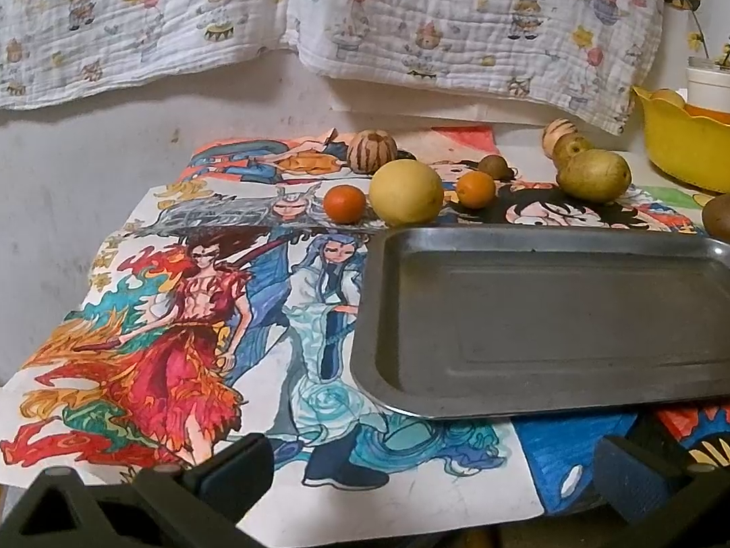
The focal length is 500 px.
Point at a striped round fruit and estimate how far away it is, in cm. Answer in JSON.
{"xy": [374, 148], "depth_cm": 48.4}
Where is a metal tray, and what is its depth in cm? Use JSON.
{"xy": [475, 322], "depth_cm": 28.8}
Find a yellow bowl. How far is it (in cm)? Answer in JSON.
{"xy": [707, 154], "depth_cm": 49.7}
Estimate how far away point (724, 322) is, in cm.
29.4
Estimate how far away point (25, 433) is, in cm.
15.6
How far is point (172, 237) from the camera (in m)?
0.330
